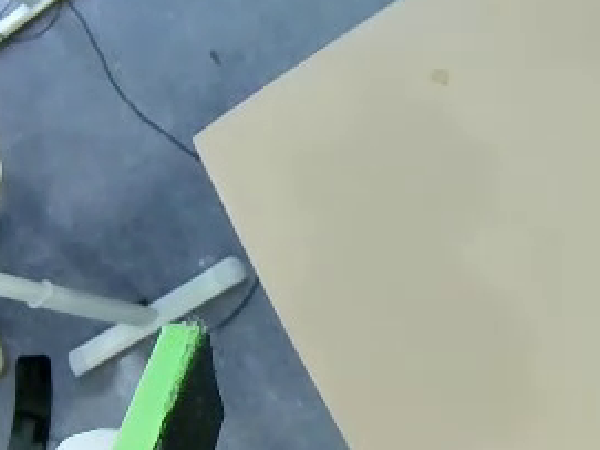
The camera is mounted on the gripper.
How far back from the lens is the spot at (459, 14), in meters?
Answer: 0.79
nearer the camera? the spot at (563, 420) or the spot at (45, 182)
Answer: spot at (563, 420)
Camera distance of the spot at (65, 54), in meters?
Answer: 2.15
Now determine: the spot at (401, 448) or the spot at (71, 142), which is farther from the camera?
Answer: spot at (71, 142)
